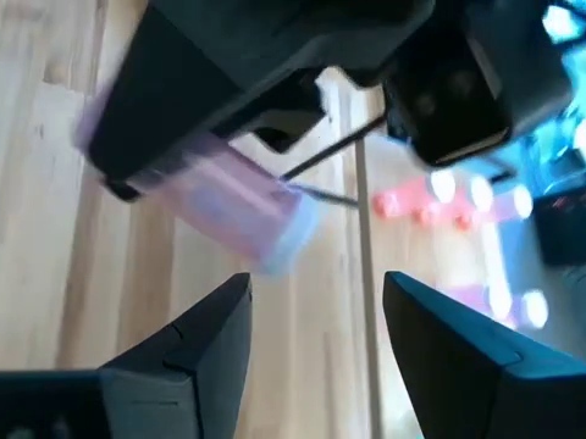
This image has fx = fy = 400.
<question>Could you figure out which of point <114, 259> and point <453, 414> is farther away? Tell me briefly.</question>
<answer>Looks like point <114, 259>.</answer>
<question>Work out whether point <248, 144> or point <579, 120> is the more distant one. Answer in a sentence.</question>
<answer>Point <579, 120> sits farther back.</answer>
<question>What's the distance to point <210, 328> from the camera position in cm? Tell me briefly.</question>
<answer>Maybe 7.1 centimetres.</answer>
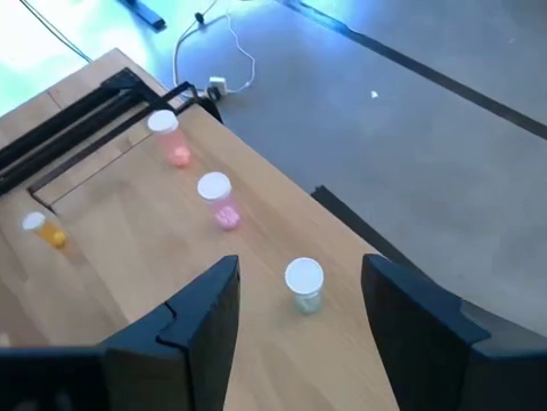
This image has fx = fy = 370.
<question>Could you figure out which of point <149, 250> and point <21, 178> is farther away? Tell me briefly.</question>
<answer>Looks like point <21, 178>.</answer>
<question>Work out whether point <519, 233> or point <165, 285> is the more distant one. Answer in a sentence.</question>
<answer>Point <519, 233> sits farther back.</answer>
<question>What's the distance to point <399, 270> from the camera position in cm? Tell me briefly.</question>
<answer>Maybe 9.4 centimetres.</answer>
